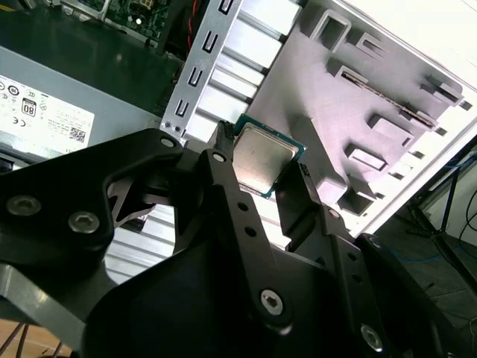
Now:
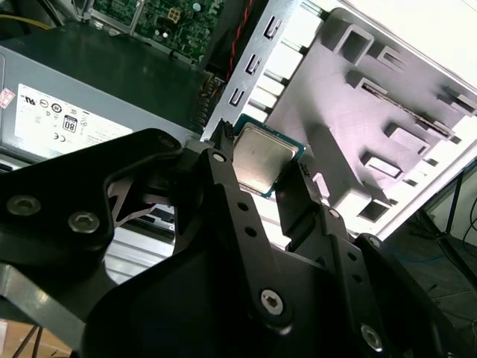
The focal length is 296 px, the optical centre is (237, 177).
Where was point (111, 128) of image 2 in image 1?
[72, 112]
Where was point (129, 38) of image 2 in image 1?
[101, 24]
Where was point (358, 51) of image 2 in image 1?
[335, 38]
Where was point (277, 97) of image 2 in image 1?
[257, 87]
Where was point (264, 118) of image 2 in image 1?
[245, 108]
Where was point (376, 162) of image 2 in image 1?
[360, 154]
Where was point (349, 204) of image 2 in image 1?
[326, 194]
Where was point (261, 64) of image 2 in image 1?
[218, 41]
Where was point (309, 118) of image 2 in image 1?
[290, 108]
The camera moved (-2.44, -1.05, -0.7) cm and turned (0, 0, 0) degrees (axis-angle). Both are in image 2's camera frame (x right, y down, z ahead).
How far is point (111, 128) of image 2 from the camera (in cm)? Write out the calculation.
Same point in image 1: (72, 112)
Lens distortion: small
With the camera's turn undone = (72, 112) rotated by (0, 0, 0) degrees = (72, 112)
Shift in x = 72 - 111 = -39 px
Pixels from centre = 72 - 237 = -165 px
Depth = (focal length · move right - pixels from centre · move ahead) / shift = (296 · (-2.44) - (-165) · (-0.7)) / (-39) = (-722.24 - 115.5) / (-39) = -837.74 / (-39) = 21.5 cm
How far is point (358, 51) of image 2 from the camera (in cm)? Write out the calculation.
Same point in image 1: (335, 38)
Lens distortion: small
With the camera's turn undone = (335, 38) rotated by (0, 0, 0) degrees = (335, 38)
Shift in x = 335 - 358 = -23 px
Pixels from centre = 335 - 237 = 98 px
Depth = (focal length · move right - pixels from centre · move ahead) / shift = (296 · (-2.44) - 98 · (-0.7)) / (-23) = (-722.24 - (-68.6)) / (-23) = -653.64 / (-23) = 28.4 cm
